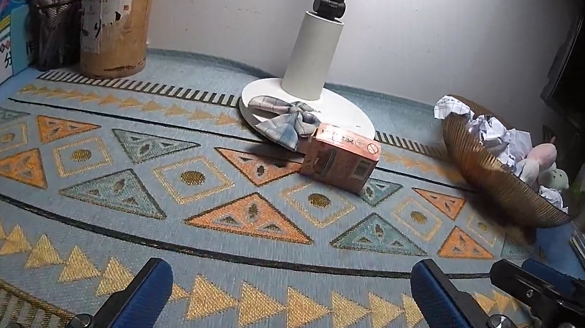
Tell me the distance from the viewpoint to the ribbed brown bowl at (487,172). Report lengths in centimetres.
about 25.5 centimetres

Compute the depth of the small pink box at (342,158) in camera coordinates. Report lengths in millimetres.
about 228 millimetres

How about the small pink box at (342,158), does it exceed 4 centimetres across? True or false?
true

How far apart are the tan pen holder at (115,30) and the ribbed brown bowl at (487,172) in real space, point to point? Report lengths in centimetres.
about 44.4 centimetres

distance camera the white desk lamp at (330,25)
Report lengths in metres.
about 0.276 metres

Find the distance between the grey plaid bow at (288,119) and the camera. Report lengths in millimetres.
about 249 millimetres

